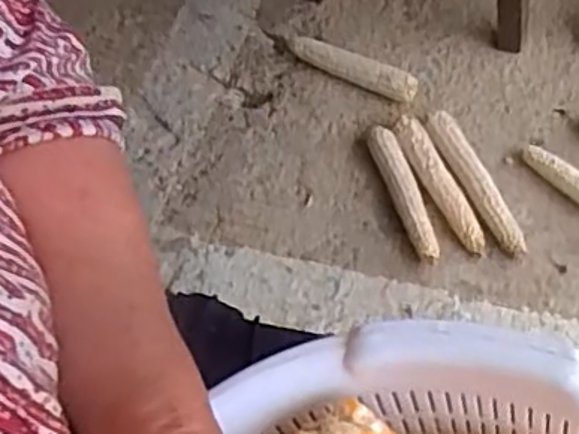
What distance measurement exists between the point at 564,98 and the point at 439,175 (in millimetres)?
203

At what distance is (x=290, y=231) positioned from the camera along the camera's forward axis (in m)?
0.943

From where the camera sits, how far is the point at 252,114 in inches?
41.30

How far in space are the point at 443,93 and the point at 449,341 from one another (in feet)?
2.431

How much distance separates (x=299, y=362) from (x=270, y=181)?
0.647 metres

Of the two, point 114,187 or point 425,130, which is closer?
point 114,187

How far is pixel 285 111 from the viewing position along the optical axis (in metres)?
1.031

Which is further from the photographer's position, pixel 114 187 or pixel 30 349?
pixel 114 187

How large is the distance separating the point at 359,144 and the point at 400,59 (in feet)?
0.494

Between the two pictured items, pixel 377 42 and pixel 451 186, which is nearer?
pixel 451 186

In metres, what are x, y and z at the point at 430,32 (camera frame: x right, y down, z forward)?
(0.186, -0.245, 1.083)

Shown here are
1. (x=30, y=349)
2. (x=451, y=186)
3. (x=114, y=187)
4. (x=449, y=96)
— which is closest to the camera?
(x=30, y=349)

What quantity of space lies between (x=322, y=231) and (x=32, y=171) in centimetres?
62.7

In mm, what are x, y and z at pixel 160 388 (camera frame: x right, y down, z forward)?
(-43, 57, 290)

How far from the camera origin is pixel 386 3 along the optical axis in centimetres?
111.1

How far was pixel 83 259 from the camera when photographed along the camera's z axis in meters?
0.314

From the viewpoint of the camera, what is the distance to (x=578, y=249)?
88.7 centimetres

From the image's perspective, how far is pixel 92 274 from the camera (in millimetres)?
312

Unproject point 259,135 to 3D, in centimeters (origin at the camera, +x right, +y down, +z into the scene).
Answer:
(-3.6, -10.0, 102.2)

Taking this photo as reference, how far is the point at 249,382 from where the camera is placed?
1.128 ft

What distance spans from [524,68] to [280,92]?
310mm

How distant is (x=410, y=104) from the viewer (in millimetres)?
1001

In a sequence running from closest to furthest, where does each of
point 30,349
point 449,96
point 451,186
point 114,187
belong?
1. point 30,349
2. point 114,187
3. point 451,186
4. point 449,96
